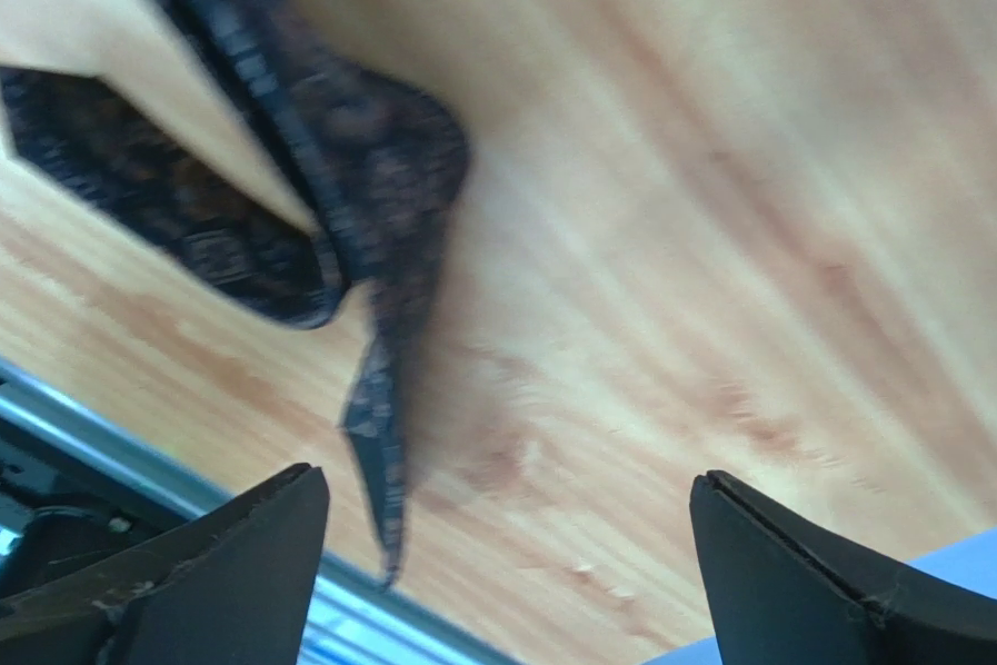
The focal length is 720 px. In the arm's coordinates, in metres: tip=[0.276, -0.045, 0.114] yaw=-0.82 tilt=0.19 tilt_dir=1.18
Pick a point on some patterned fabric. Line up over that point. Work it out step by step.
Patterned fabric: pixel (358, 135)
Where the gripper would land: (536, 243)
Gap right in the picture ≈ -0.045 m
Gap up in the picture ≈ 0.043 m
Picture right, in the arm's axes = (cos(yaw), sin(yaw)) = (cos(-0.82), sin(-0.82)) = (0.682, -0.731)
Picture up, in the arm's axes = (-sin(yaw), cos(yaw)) = (0.731, 0.682)
Move = gap right × picture right + gap up × picture up = -0.045 × (0.682, -0.731) + 0.043 × (0.731, 0.682) = (0.001, 0.062) m
New position = tip + move = (0.276, -0.045) + (0.001, 0.062) = (0.277, 0.017) m
Distance to move = √(0.001² + 0.062²) = 0.062 m
Lined up already (within 0.02 m)? 0.062 ≥ 0.02, so no
